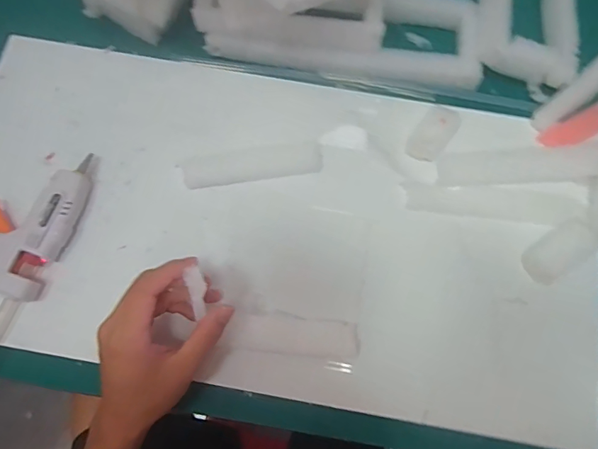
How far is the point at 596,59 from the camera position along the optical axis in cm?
47.4

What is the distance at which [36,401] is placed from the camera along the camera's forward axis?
42.35 inches

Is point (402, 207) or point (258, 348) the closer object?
point (258, 348)

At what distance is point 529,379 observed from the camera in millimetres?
386

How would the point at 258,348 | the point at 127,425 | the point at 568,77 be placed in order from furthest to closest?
the point at 568,77, the point at 258,348, the point at 127,425

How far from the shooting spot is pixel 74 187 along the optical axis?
411mm

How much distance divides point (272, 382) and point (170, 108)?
10.97 inches

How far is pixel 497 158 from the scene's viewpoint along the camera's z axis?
0.43 m

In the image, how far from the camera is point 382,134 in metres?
0.45

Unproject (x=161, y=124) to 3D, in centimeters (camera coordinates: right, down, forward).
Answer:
(-13.3, -9.6, 45.7)

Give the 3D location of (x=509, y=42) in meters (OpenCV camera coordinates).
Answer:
(0.201, -0.174, 0.454)

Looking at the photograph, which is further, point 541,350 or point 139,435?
point 541,350

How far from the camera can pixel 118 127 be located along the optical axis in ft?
1.51

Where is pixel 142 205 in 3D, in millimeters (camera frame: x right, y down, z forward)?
(-144, -17, 430)

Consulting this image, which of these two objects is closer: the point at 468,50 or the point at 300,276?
the point at 300,276

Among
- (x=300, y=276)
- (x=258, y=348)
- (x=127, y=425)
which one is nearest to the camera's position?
(x=127, y=425)

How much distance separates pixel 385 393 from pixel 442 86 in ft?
0.99

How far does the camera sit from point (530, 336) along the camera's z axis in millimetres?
397

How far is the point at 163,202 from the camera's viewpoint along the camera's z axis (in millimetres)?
430

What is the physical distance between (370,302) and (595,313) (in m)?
0.19

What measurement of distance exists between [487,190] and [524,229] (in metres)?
0.05

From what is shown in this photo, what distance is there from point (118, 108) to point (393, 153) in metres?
0.27

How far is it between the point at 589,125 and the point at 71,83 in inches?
20.15
